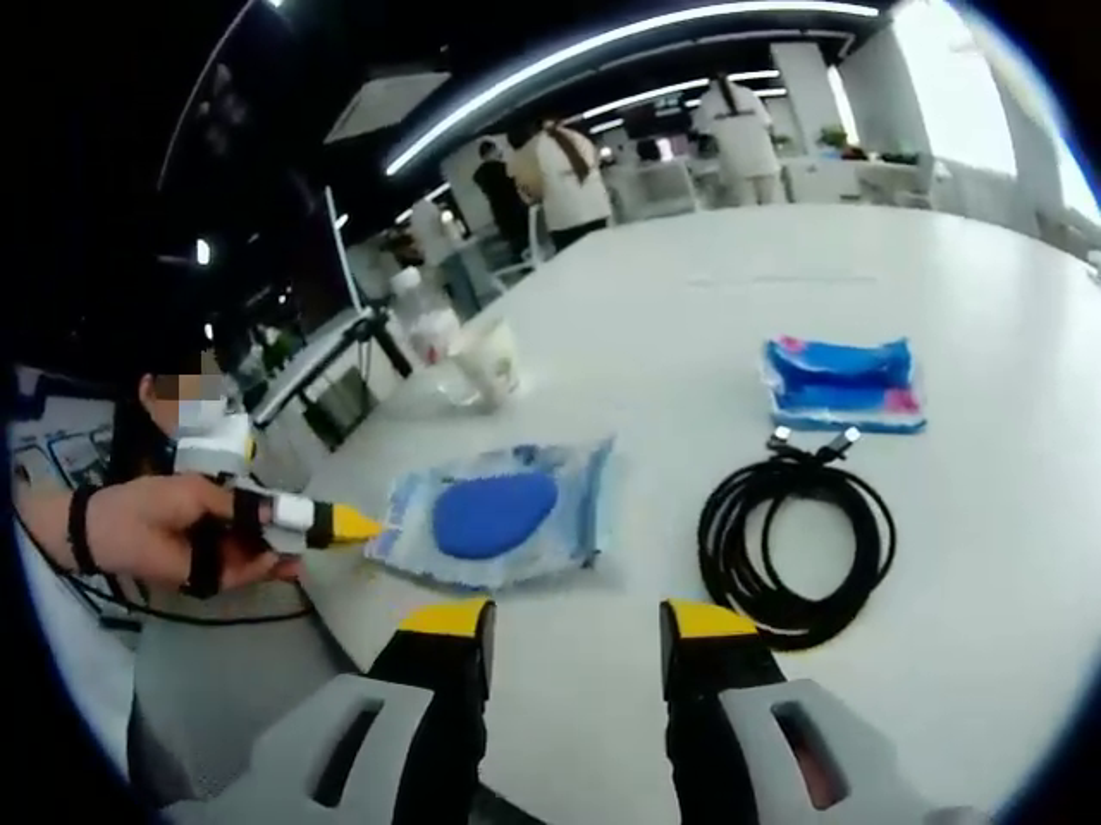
> Were the two exactly the same model, which would appear bigger in this gripper's view, the paper cup or the blue tissue pack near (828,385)?
The blue tissue pack.
> Dragging the blue tissue pack to the left in the image: away from the centre or toward the centre?
Toward the centre.
> If only the left half of the picture were blacked out, would the blue tissue pack be mostly blacked out too?
No.
> Rebuilding this photo as paper cutout layers, should the blue tissue pack be placed in front of the paper cup?
Yes.
